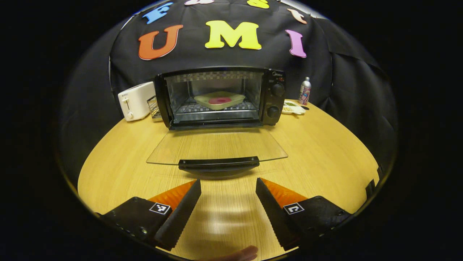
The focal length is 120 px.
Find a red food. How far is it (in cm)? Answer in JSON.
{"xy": [219, 100], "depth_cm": 34.4}
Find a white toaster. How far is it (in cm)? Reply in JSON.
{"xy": [134, 108], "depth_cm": 33.0}
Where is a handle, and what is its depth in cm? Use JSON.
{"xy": [233, 163], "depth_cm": 16.8}
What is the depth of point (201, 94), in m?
0.441
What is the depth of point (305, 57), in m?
0.499
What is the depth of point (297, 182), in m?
0.171
